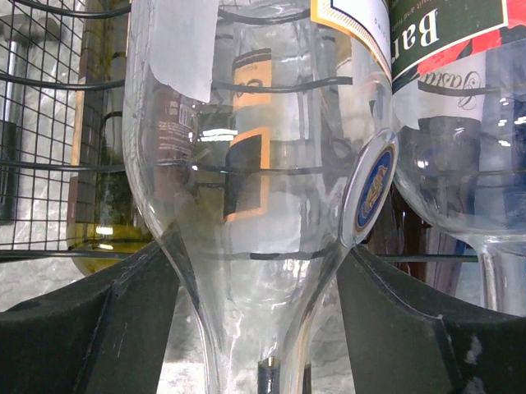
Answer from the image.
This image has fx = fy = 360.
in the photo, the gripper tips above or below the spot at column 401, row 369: above
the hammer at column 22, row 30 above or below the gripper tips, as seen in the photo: above
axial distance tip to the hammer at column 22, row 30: 0.198 metres
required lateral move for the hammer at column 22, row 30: left
